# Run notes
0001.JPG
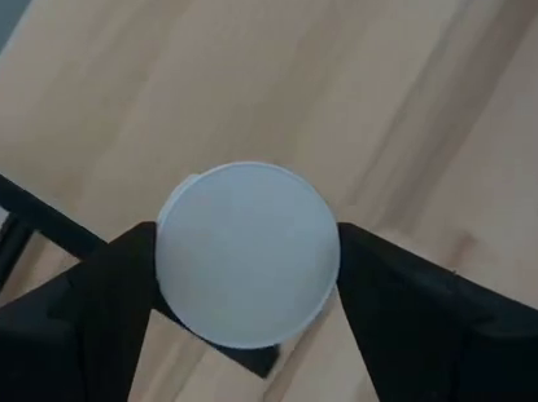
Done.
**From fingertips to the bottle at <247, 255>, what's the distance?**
Approx. 0.014 m

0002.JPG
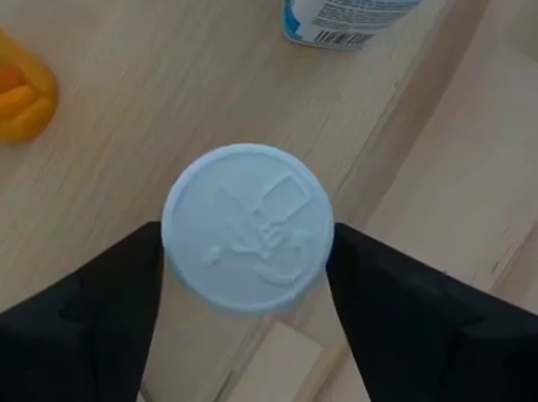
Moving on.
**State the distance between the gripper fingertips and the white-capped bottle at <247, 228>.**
Approx. 0.023 m

